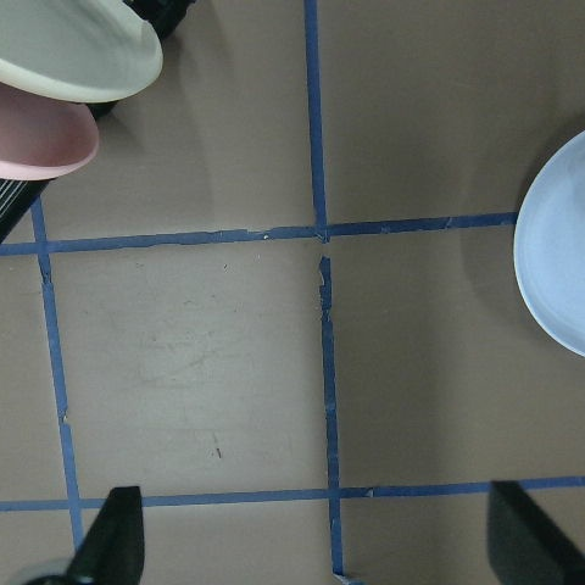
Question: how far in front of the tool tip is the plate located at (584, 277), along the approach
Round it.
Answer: Approx. 13 in.

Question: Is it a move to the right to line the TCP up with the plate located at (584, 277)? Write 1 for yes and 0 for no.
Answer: 1

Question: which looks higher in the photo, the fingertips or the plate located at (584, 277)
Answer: The plate located at (584, 277).

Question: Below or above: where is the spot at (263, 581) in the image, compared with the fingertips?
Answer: Below.

